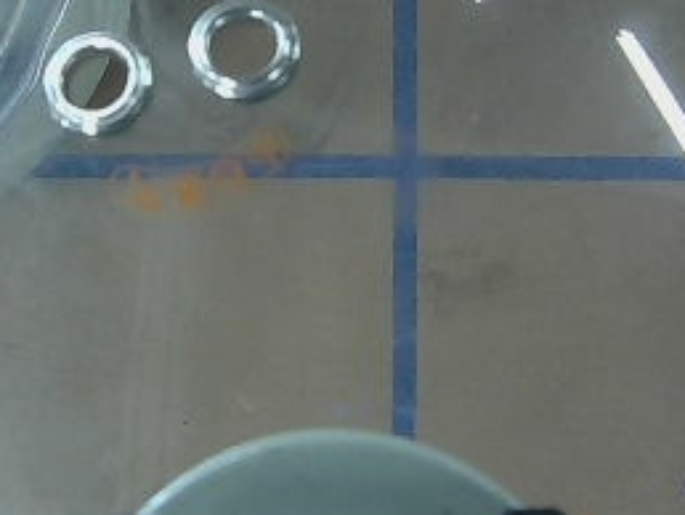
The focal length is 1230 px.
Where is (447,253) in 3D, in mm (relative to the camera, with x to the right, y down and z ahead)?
(41, -2, 498)

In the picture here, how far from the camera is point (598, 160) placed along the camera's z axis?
49.6 centimetres

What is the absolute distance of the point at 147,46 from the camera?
0.714 ft

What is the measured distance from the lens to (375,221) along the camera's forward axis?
19.49 inches

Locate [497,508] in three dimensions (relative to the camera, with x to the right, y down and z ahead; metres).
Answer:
(0.019, 0.030, 0.157)

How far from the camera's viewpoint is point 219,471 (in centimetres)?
15.9

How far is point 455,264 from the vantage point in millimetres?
499

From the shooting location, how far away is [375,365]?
50.2 cm

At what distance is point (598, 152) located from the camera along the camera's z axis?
495 millimetres

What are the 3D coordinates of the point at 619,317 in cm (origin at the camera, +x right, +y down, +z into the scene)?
(10.9, 2.3, 50.1)

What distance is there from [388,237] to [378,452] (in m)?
0.338

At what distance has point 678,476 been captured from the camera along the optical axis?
50.5 centimetres

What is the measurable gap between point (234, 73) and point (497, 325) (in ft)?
0.950

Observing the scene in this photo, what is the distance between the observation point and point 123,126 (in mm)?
236

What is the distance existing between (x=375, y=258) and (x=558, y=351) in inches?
3.19
